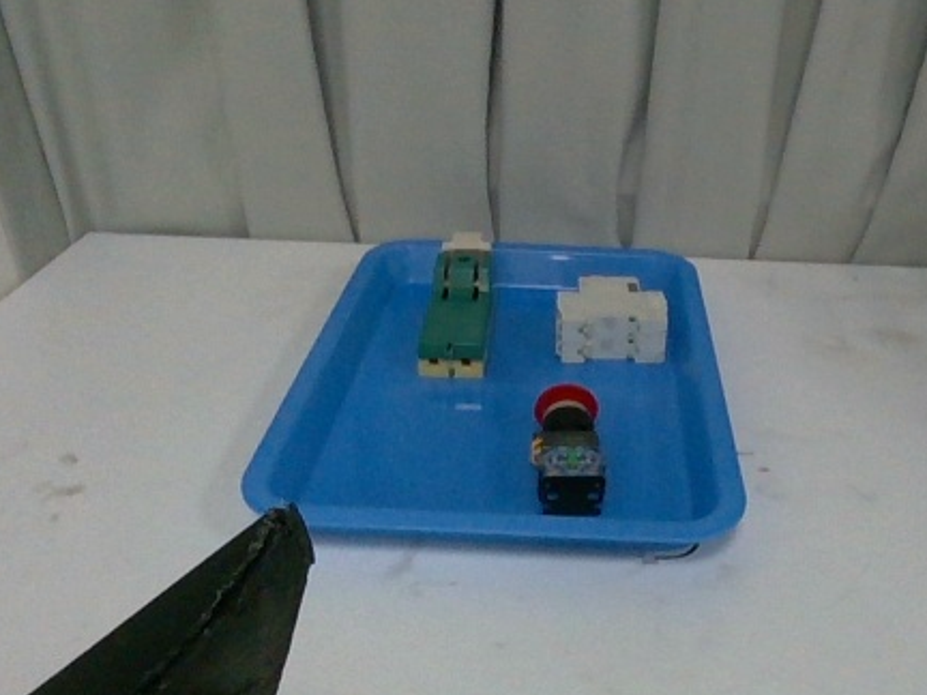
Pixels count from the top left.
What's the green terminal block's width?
4.3cm
